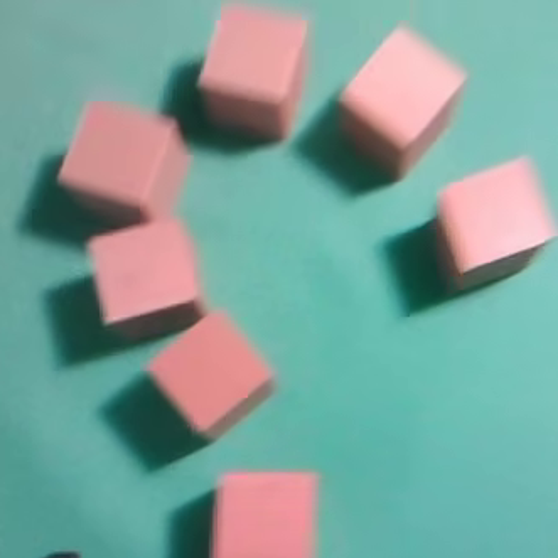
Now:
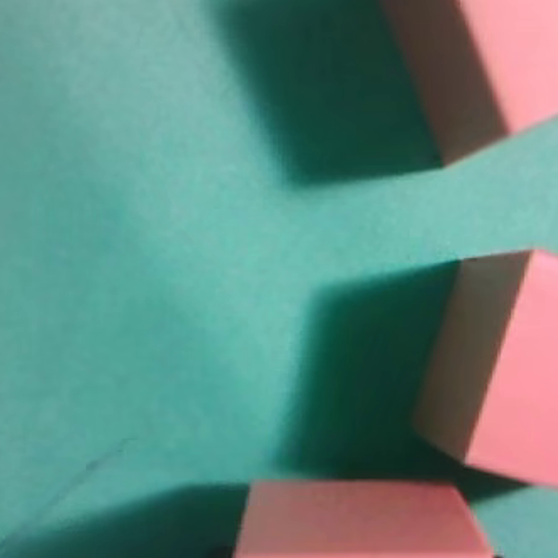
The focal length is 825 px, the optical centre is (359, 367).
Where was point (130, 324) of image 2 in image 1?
[86, 552]
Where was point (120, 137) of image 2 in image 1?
[66, 475]
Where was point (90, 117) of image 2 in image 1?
[52, 471]
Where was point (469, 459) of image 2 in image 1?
out of view
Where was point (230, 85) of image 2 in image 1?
[106, 439]
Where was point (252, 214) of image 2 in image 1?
[127, 489]
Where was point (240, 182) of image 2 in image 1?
[119, 477]
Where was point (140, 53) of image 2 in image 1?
[67, 439]
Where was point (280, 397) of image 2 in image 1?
out of view
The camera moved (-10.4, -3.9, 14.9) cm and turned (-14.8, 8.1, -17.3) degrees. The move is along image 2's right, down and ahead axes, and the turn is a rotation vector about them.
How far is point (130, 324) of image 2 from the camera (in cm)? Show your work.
Match in image 1: (86, 552)
Lens distortion: small
Corrected for the turn = (86, 552) rotated by (14.8, -8.1, 17.3) degrees = (-59, 232)
Disparity in x = -59 - 130 = -189 px
Pixels from centre = -59 - 359 = -418 px
Depth = (focal length * move right - pixels from centre * move ahead) / disparity = (825 * (-10.4) - (-418) * 14.9) / (-189) = (-8580 - (-6228.2)) / (-189) = -2351.8 / (-189) = 12.4 cm
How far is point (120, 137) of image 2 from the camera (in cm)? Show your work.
Match in image 1: (66, 475)
Lens distortion: small
Corrected for the turn = (66, 475) rotated by (14.8, -8.1, 17.3) degrees = (-65, 145)
Disparity in x = -65 - 120 = -185 px
Pixels from centre = -65 - 359 = -424 px
Depth = (focal length * move right - pixels from centre * move ahead) / disparity = (825 * (-10.4) - (-424) * 14.9) / (-185) = (-8580 - (-6317.6)) / (-185) = -2262.4 / (-185) = 12.2 cm
